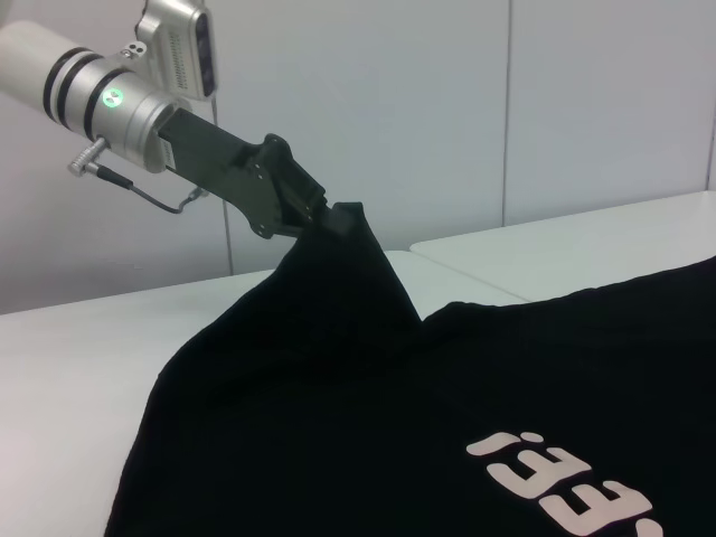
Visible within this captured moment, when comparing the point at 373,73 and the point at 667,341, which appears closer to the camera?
the point at 667,341

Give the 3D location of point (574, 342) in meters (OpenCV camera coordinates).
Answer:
(0.172, 0.060, 0.561)

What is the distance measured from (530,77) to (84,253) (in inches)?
24.53

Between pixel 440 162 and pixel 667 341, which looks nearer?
pixel 667 341

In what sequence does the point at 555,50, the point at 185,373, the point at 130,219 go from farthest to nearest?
the point at 555,50
the point at 130,219
the point at 185,373

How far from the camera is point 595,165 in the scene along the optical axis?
1022mm

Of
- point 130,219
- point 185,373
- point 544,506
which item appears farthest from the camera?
point 130,219

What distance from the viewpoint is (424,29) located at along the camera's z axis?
2.839 feet

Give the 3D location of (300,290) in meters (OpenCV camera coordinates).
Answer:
(-0.049, 0.015, 0.512)

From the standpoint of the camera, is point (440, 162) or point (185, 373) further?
point (440, 162)

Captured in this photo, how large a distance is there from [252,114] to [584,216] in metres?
0.51

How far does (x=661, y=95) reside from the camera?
3.382 ft

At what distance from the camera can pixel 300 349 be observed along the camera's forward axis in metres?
0.52

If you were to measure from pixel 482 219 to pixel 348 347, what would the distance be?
19.81 inches

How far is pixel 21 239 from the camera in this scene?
757mm

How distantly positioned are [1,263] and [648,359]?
2.186 ft

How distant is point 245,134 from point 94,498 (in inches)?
20.41

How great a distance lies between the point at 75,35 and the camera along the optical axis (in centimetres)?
72.6

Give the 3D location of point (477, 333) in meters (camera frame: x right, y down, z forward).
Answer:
(0.096, 0.055, 0.582)

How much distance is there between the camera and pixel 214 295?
72.9 centimetres

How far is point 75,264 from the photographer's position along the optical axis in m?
0.79

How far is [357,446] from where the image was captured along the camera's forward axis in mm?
419

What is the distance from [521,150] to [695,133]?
31.8 cm
